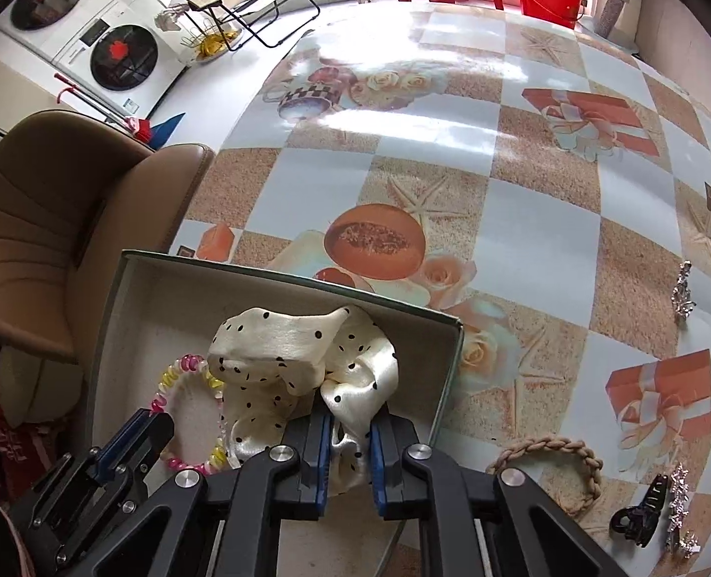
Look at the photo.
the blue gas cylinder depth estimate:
Can't see any blue gas cylinder
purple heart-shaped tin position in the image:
No purple heart-shaped tin in view
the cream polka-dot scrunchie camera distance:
93 millimetres
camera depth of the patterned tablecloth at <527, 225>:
135 millimetres
